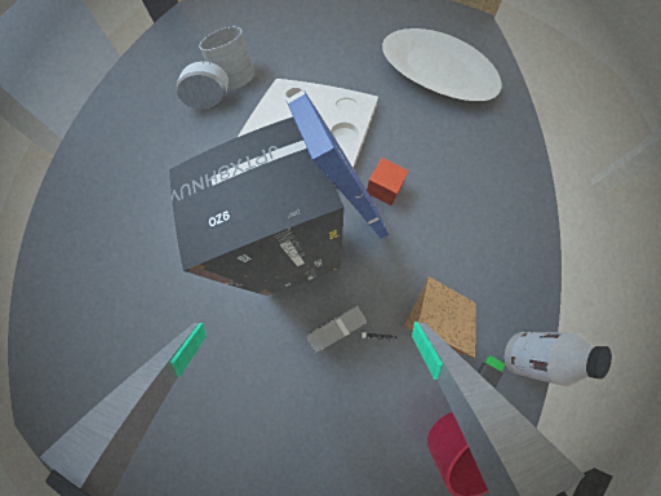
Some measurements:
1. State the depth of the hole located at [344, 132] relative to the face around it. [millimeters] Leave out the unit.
12
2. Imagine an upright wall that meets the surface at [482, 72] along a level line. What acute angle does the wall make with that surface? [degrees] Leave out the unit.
66
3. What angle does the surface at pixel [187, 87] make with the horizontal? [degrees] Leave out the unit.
89
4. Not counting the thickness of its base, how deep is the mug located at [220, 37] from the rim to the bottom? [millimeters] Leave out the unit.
88
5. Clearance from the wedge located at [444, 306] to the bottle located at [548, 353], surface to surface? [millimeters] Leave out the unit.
69
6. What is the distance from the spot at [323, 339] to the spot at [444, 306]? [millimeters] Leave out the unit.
132
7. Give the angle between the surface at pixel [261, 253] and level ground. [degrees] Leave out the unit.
90
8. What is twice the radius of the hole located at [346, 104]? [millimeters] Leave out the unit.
32
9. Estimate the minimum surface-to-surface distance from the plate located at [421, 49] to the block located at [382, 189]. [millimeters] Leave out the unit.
173
